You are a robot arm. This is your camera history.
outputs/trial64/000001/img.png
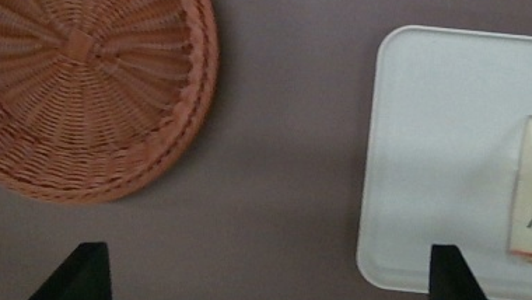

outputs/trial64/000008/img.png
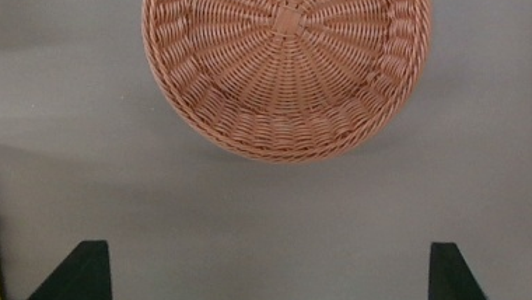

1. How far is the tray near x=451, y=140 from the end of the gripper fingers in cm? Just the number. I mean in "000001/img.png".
40.1
